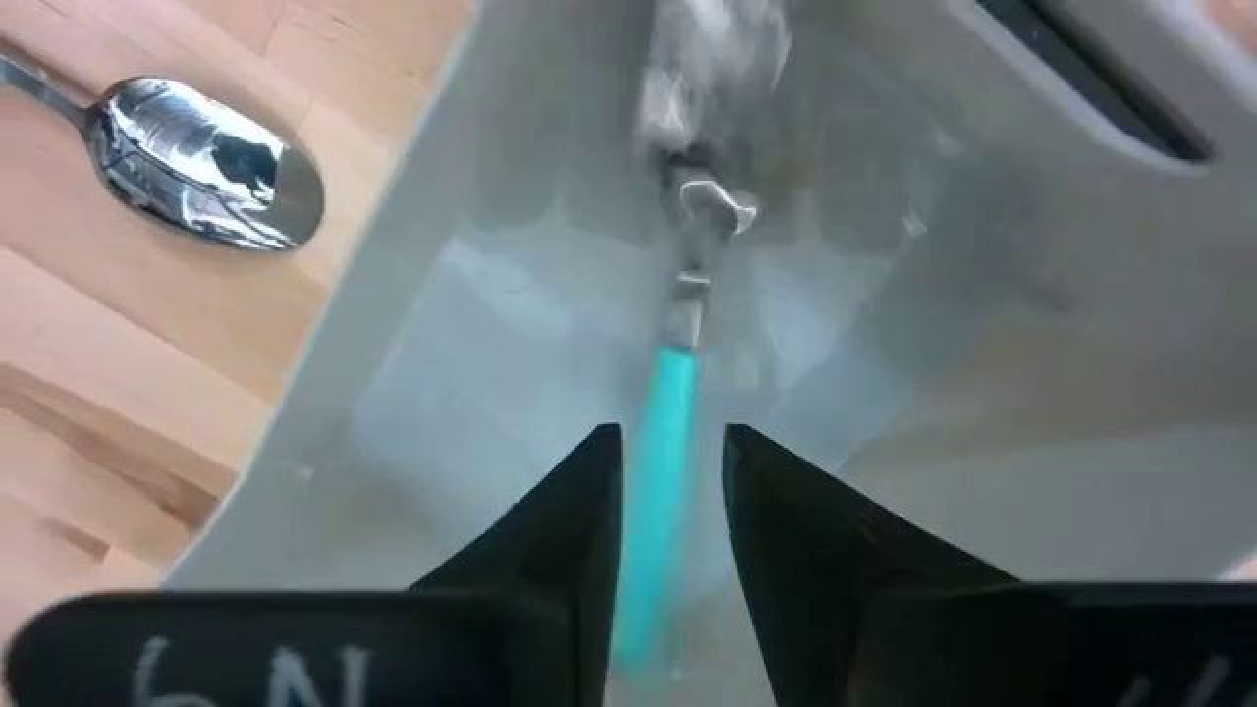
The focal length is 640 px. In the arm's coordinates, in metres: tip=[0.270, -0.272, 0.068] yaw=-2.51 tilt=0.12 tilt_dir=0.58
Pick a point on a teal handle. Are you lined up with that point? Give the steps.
Teal handle: at (656, 482)
Where the gripper would land: (692, 336)
Gap right in the image ≈ -0.008 m
Gap up in the image ≈ -0.041 m
Image right, in the arm's axes = (cos(yaw), sin(yaw)) = (cos(-2.51), sin(-2.51)) = (-0.807, -0.590)
Image up, in the arm's axes = (-sin(yaw), cos(yaw)) = (0.590, -0.807)
Move = gap right * image right + gap up * image up = -0.008 * (-0.807, -0.590) + (-0.041) * (0.590, -0.807) = (-0.018, 0.038) m
Target = tip + move = (0.270, -0.272) + (-0.018, 0.038) = (0.252, -0.234) m
Length of the move = sqrt((-0.018)^2 + 0.038^2) = 0.042 m
Lined up (within 0.02 m)? 0.042 >= 0.02, so no
